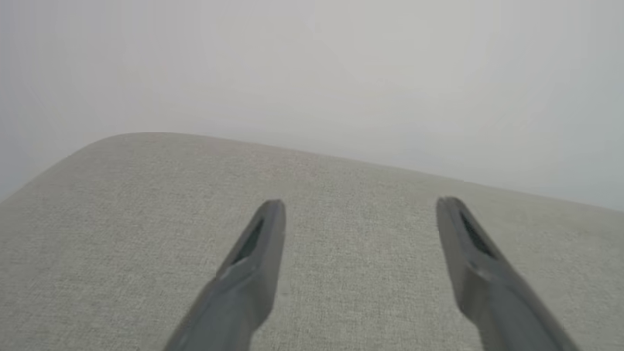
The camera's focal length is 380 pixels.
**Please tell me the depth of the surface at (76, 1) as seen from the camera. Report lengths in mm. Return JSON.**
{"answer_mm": 563}

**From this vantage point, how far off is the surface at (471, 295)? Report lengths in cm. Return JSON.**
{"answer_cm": 7.4}

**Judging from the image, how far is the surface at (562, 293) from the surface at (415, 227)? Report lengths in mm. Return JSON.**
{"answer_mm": 133}

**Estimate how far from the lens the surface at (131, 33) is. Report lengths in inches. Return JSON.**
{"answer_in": 22.9}

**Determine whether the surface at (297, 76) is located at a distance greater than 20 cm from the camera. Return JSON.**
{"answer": true}

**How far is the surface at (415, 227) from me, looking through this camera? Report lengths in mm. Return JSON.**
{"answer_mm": 352}

